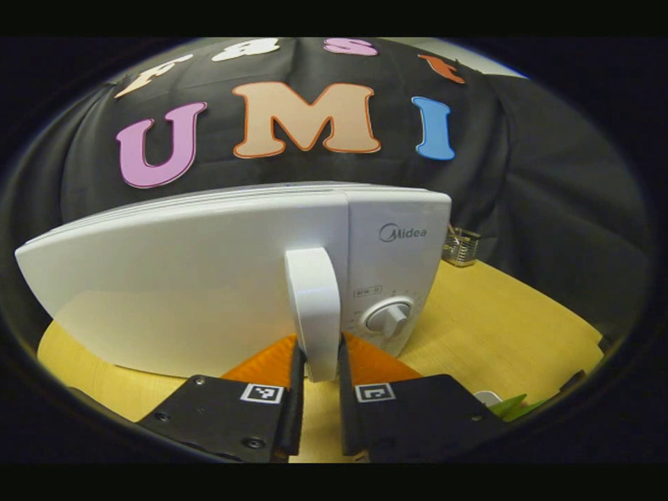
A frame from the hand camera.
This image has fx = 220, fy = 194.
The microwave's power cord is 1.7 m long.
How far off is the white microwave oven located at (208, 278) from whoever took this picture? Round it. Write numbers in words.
twelve centimetres

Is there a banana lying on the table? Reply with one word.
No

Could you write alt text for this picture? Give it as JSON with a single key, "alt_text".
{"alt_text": "Fisheye view of a gripper with orange fingers at the handle of a white microwave, with colorful letters on a dark cloth behind it."}

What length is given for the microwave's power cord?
The power cord is given as 1.7 m long.

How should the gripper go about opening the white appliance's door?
Close the fingers around the upright handle and pull gently so the appliance doesn't slide.

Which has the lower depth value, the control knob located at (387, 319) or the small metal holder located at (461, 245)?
the control knob

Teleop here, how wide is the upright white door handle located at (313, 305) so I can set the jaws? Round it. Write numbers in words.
two centimetres

